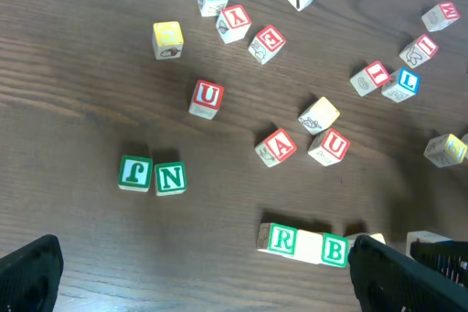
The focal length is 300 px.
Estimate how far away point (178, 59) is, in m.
0.368
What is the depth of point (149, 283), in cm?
29.7
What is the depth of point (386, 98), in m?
0.419
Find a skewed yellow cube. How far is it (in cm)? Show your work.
Location: (167, 36)
Edges: (168, 22), (168, 58)
Apparent span = 58 - 22 = 36 px
Real span ≈ 4.0 cm
Depth = focal length · real span / apparent span = 300 · 4.0 / 36 = 33.3 cm
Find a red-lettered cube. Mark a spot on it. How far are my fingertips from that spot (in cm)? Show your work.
Where the fingertips would meet: at (200, 252), depth ≈ 9.5 cm
Red-lettered cube: at (277, 147), depth ≈ 33.0 cm
Forward = object depth - fingertip depth = 33.0 - 9.5 = 23.5 cm
Right of the fingertips ≈ 8.4 cm
Down from the fingertips ≈ -3.4 cm
Total distance = √(forward² + right² + down²) = √(23.5² + 8.4² + (-3.4)²) = 25.2 cm
